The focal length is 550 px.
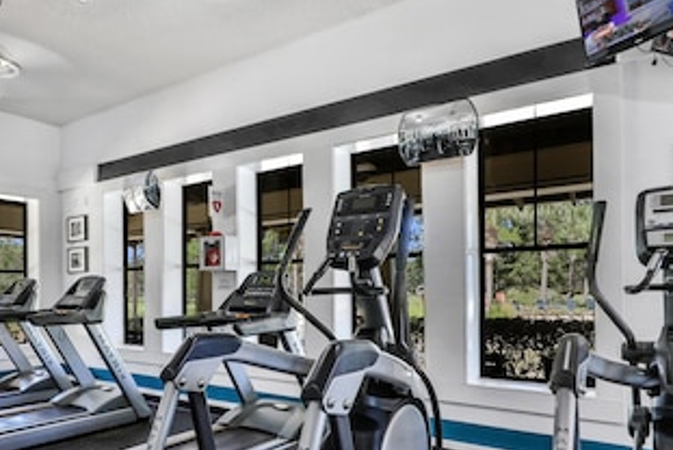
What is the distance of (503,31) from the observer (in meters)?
4.04

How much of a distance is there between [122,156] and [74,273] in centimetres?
163

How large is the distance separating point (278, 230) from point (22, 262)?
3581 mm

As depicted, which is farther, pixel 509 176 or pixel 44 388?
pixel 44 388

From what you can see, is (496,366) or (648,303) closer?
(648,303)

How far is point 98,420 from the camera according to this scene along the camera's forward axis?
4.25 meters

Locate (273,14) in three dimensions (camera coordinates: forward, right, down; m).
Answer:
(4.51, -0.54, -1.63)

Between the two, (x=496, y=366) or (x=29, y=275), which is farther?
(x=29, y=275)

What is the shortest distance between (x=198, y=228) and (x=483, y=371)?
332 cm

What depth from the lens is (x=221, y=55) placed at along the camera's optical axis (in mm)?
5201

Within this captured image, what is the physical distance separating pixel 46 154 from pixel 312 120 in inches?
159

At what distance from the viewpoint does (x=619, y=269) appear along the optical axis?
3.44m

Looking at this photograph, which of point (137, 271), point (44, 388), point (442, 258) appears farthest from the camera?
point (137, 271)

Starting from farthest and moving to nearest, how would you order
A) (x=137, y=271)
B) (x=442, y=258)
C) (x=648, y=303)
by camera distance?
1. (x=137, y=271)
2. (x=442, y=258)
3. (x=648, y=303)

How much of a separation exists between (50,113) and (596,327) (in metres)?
6.20

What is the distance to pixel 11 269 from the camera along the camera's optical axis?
6323 mm

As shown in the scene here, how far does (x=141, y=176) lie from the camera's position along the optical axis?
5.78 metres

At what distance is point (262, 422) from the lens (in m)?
3.83

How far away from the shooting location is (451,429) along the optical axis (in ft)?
12.8

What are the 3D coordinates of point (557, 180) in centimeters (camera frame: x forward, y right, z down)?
(406, 148, -27)

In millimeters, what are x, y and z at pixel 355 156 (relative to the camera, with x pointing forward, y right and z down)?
(4884, 126, -552)

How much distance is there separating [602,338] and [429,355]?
1.11 metres

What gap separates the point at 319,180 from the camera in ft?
15.2
